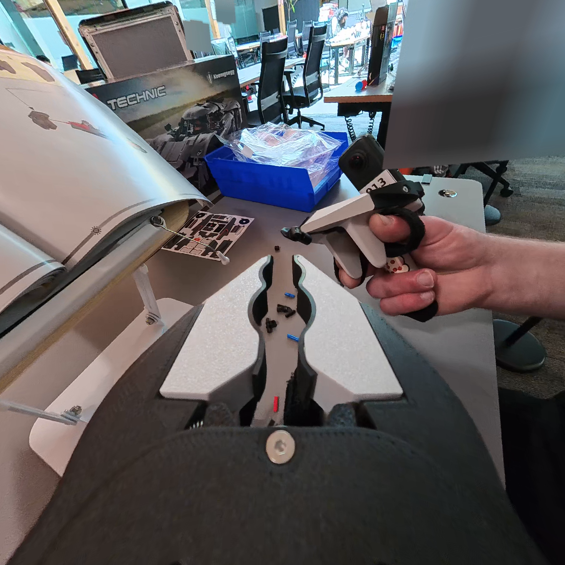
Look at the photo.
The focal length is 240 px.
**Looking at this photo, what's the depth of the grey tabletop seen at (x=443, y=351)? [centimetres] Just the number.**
28.6

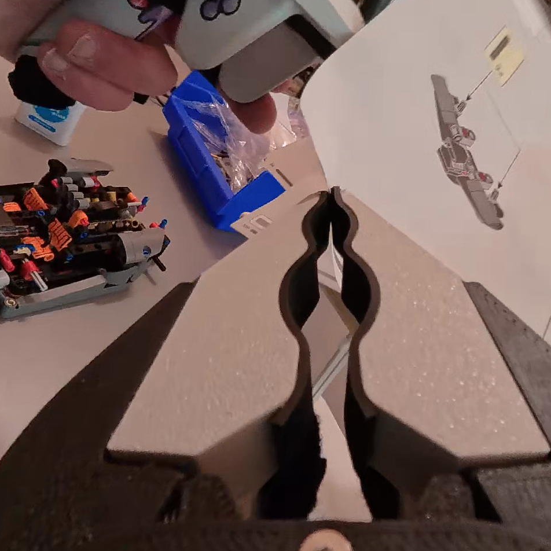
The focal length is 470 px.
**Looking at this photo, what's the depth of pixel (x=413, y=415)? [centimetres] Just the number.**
6.9

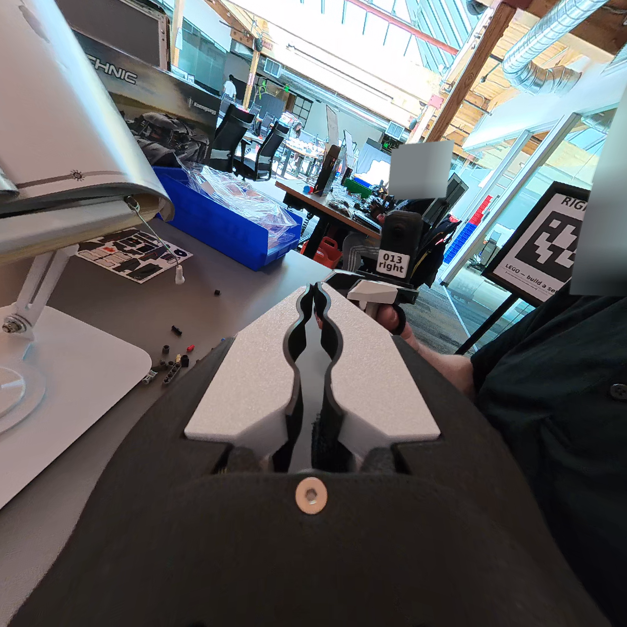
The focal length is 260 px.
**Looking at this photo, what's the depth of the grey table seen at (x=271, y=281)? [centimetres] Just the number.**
57.3

